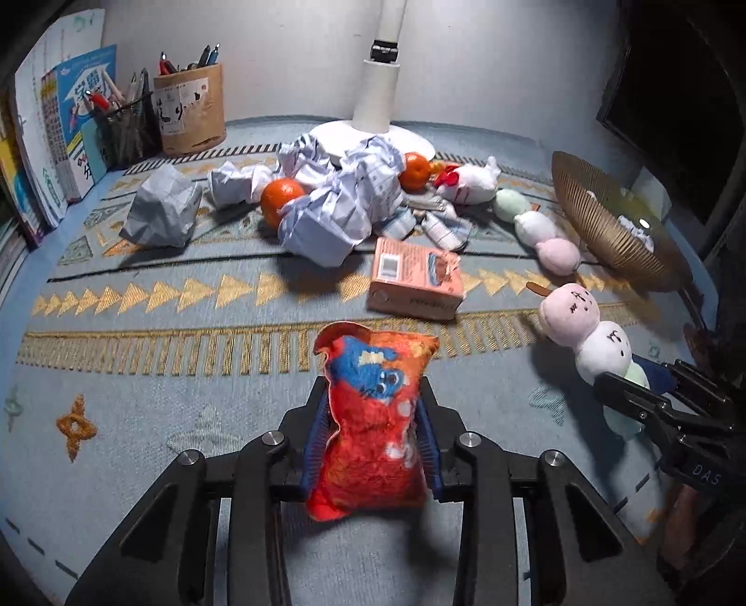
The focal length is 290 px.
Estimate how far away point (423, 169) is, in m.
0.250
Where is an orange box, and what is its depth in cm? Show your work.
Pixel: (415, 280)
Endpoints: (372, 273), (463, 287)
Apparent span = sqrt((463 - 372)**2 + (287 - 273)**2) = 92 px
Real span ~ 5.6 cm
Depth = focal length * real span / apparent span = 290 * 5.6 / 92 = 17.7 cm
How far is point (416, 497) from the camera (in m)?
0.091
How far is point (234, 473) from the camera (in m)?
0.064
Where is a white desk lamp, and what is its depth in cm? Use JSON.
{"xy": [371, 119], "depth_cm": 30.7}
